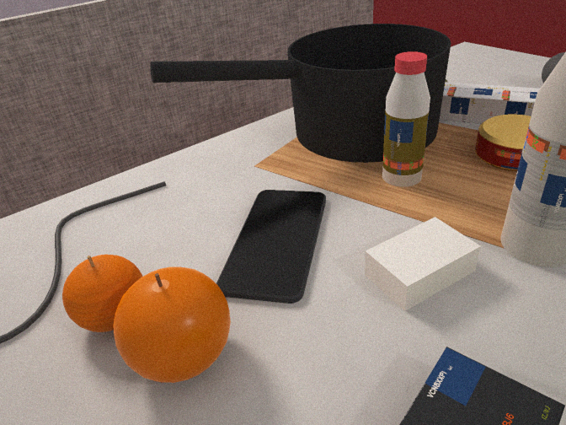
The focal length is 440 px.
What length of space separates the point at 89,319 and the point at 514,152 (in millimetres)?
450

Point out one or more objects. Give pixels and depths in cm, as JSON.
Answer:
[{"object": "bottle", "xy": [406, 121], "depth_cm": 44.8}, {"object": "block", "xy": [420, 262], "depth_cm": 35.5}, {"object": "pot", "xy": [336, 96], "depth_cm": 50.4}]

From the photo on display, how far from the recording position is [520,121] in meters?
0.519

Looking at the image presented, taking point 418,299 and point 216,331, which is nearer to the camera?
point 216,331

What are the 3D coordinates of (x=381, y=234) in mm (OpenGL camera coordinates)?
(97, -22, -431)

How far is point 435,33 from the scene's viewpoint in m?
0.573

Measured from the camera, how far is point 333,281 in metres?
0.387

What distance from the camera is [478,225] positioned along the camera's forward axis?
428 millimetres

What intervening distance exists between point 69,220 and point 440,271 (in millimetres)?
399

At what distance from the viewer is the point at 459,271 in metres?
0.367

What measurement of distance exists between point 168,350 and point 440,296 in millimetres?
219

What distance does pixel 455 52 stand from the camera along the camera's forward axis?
0.852 m

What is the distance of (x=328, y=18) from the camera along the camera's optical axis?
3.302 feet

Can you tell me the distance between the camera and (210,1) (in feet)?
2.713

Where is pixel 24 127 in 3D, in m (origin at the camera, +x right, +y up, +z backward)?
(-0.428, 0.140, -0.734)

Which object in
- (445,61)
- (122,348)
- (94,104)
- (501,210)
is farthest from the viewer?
(94,104)

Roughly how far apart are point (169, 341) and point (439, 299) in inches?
8.44

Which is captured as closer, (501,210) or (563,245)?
(563,245)
